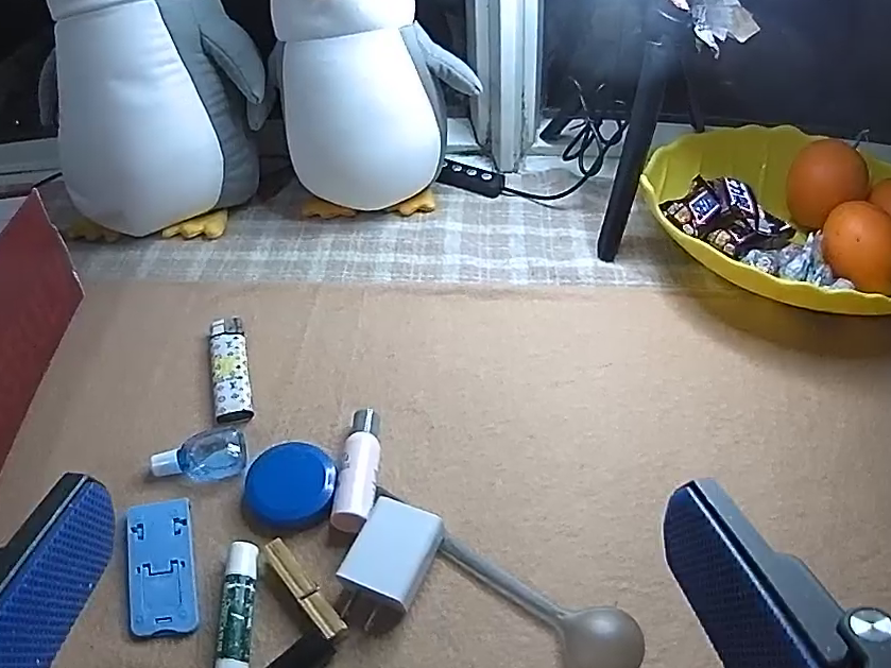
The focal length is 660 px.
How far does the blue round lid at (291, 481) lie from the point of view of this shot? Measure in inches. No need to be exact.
That's 13 inches.
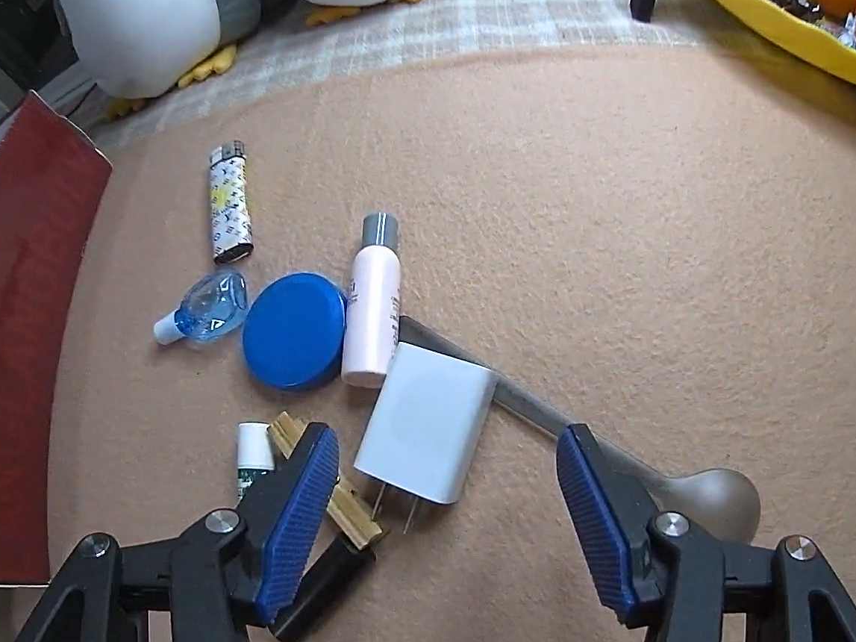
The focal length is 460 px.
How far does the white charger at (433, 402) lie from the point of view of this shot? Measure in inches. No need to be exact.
That's 6 inches.
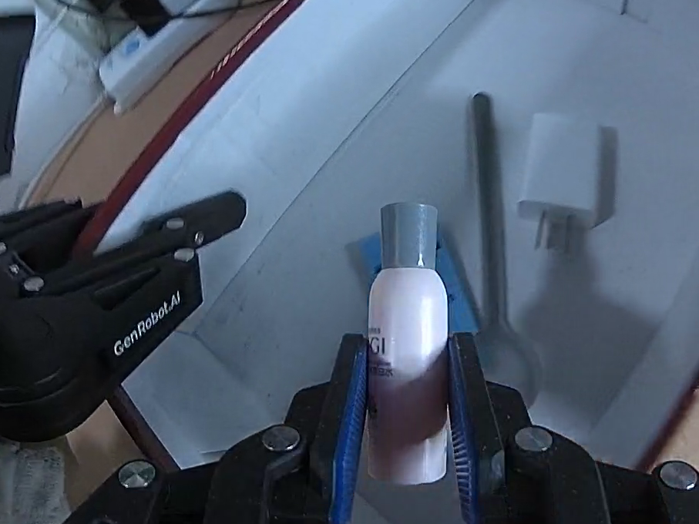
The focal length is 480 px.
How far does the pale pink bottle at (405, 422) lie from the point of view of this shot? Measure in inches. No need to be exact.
That's 4 inches.
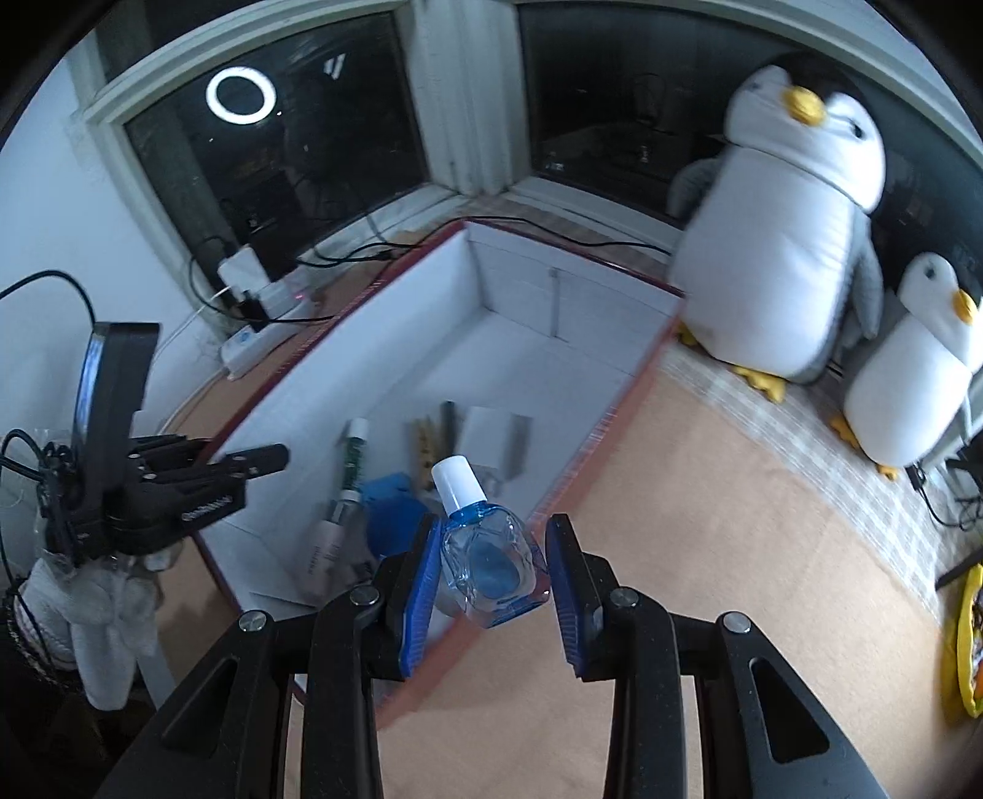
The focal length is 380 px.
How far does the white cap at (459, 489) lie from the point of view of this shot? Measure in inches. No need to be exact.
That's 5 inches.
